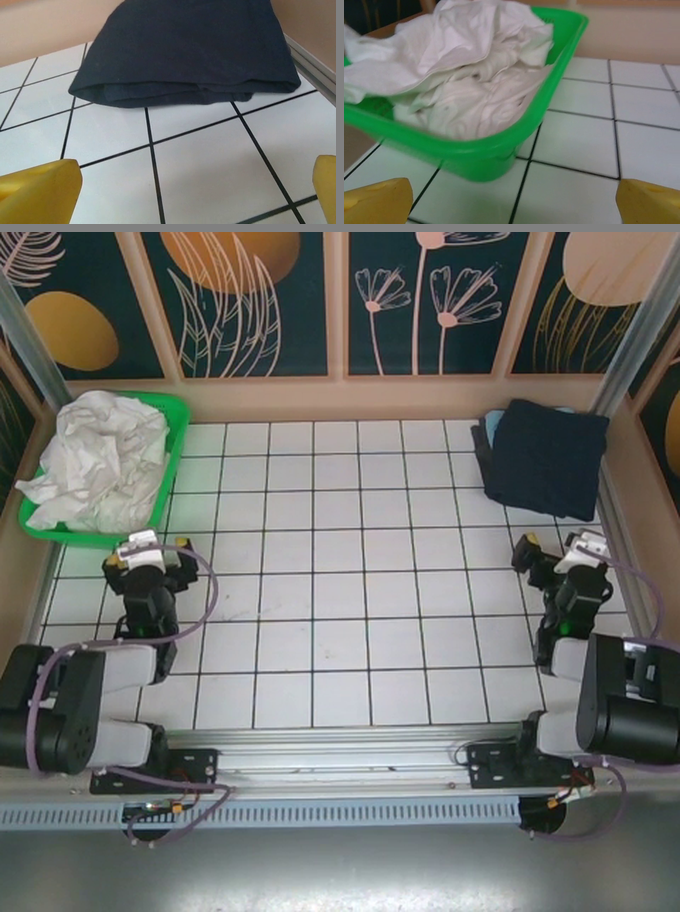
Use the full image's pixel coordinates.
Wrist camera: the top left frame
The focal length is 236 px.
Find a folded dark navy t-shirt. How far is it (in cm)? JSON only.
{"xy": [191, 39], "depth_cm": 26.2}
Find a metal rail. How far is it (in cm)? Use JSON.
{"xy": [334, 92], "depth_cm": 27.6}
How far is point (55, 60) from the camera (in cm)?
43.5
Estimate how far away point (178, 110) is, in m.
0.28
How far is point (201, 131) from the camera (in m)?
0.25
